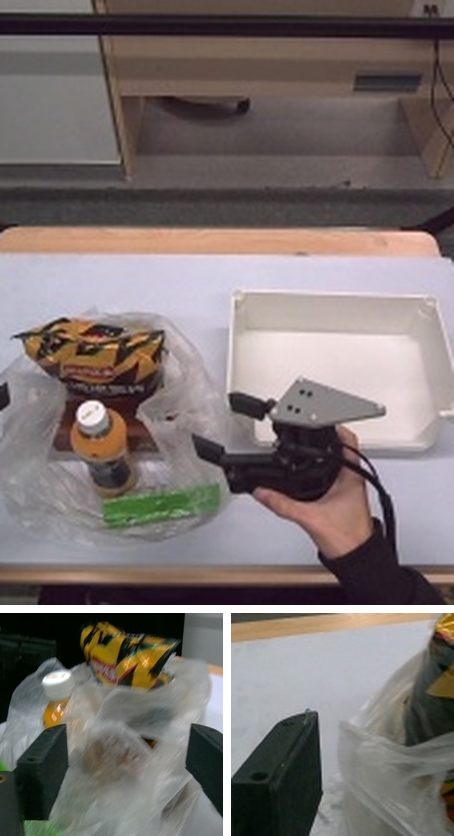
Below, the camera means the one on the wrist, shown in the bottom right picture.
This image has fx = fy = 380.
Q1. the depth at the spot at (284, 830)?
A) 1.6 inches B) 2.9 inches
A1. B)

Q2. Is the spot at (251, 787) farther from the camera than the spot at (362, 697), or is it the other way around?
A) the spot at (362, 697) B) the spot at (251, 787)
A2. A)

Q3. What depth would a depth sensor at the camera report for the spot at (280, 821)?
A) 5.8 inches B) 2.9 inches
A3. B)

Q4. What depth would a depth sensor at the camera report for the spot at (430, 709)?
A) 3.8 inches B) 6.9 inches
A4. B)

